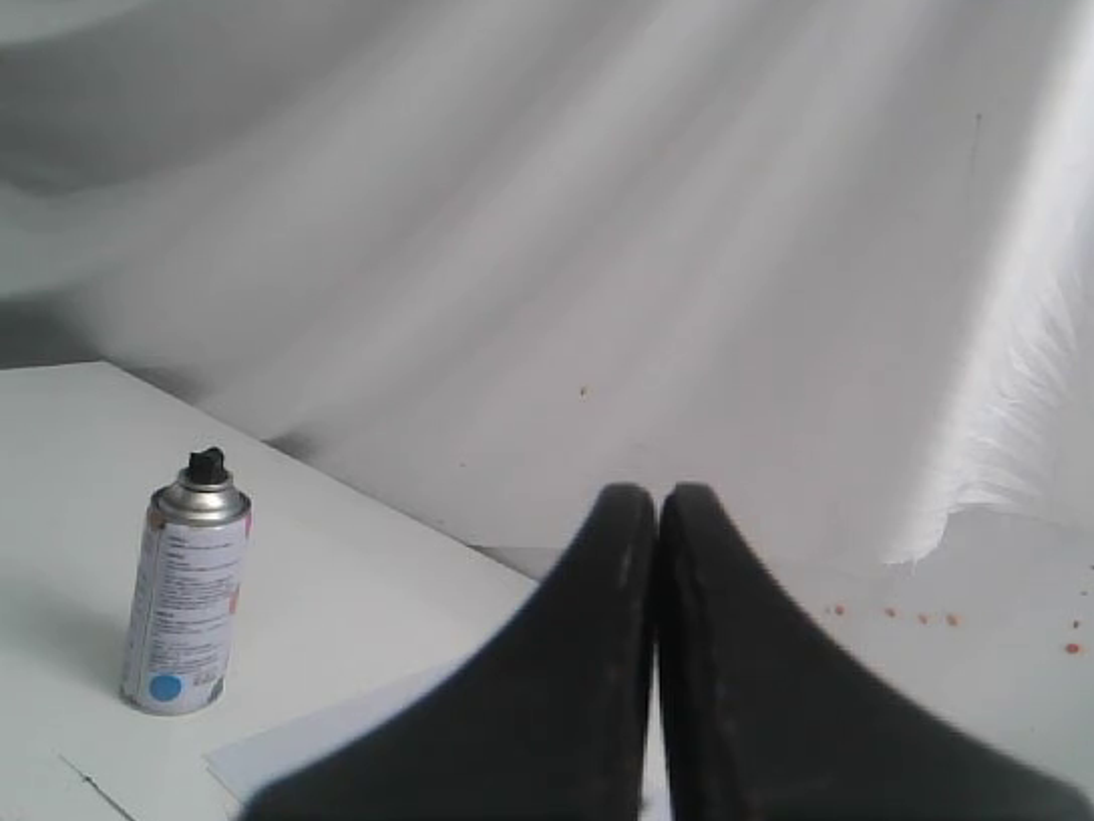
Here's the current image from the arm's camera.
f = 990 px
[request] Along whichever side is longest, how long is the spray can at pixel <198, 516>, in centimetres? Digits only.
[reply] 16.8
